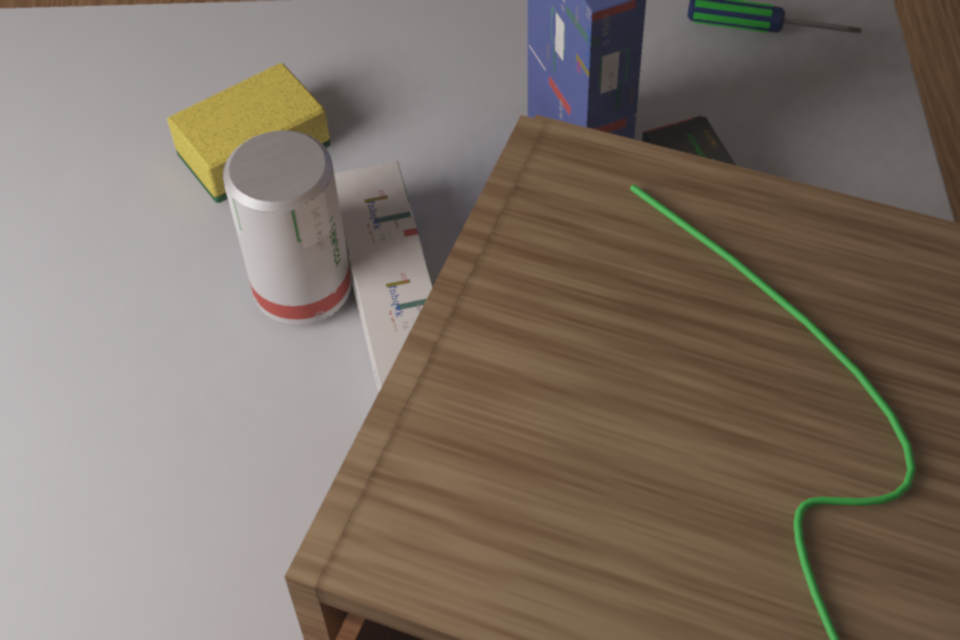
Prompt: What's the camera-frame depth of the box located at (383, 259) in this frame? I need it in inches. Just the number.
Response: 35.9

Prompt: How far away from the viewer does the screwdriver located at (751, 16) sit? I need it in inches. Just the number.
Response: 42.1

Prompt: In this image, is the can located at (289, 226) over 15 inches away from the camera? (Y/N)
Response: Y

